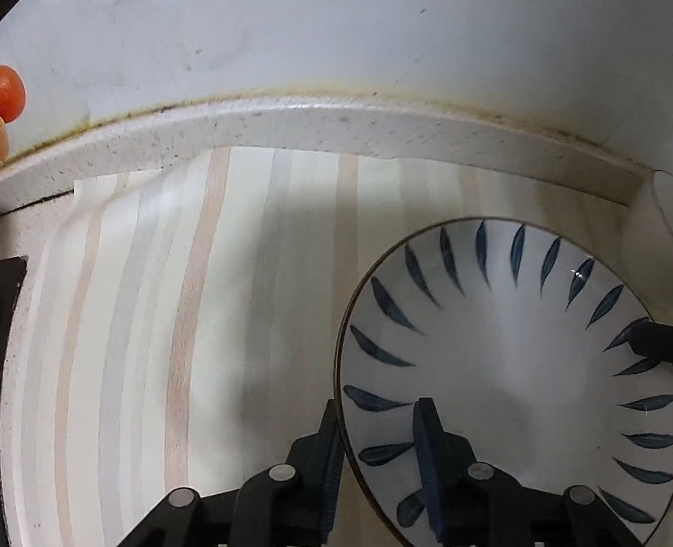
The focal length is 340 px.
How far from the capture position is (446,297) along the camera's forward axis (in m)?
0.157

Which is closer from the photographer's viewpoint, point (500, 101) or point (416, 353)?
point (416, 353)

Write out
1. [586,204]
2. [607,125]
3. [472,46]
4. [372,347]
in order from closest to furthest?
[372,347]
[472,46]
[607,125]
[586,204]

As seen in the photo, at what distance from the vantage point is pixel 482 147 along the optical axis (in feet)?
0.696

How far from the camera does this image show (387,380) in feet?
0.437

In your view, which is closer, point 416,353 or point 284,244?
point 416,353

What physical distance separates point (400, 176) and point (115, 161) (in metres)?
0.209

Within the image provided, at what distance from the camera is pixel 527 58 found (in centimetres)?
15.3

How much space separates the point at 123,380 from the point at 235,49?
193mm

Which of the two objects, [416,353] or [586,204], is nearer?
[416,353]

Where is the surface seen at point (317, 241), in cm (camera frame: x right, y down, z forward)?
(-1.1, -1.8, 19.1)

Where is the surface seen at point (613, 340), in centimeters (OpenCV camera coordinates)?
(15.5, 3.3, 14.0)

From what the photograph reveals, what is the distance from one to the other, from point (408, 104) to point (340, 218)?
86mm

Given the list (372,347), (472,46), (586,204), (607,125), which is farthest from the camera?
(586,204)

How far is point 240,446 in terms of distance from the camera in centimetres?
14.0

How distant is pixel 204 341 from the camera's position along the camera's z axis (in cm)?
16.3

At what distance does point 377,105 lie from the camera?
19.1cm

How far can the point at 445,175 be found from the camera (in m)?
0.219

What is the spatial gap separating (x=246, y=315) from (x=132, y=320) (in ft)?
0.233

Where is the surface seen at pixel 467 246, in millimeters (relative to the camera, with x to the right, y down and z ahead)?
(66, -15, 162)

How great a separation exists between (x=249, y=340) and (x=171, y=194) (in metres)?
0.117

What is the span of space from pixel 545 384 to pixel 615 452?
0.059m

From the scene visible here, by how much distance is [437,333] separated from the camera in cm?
15.2
